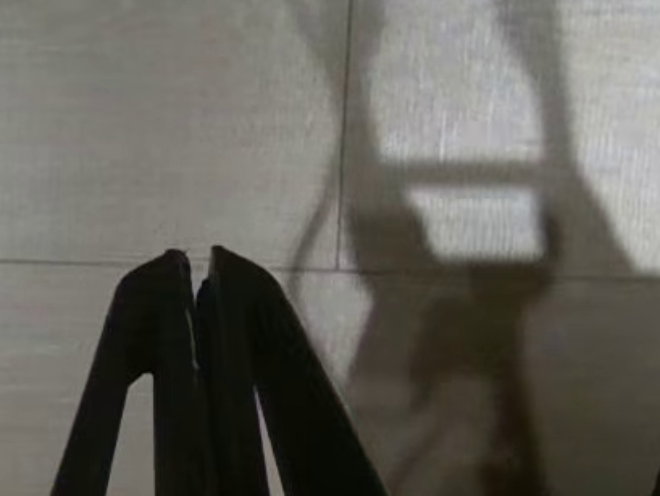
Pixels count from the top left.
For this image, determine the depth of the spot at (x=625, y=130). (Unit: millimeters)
About 607 mm.
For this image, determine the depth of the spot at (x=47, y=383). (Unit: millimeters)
About 554 mm.
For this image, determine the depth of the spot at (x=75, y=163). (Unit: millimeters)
About 553 mm.
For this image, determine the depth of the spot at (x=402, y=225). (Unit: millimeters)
About 588 mm.
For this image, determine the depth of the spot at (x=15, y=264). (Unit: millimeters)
About 549 mm.
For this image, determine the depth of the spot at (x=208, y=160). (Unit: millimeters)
About 567 mm.
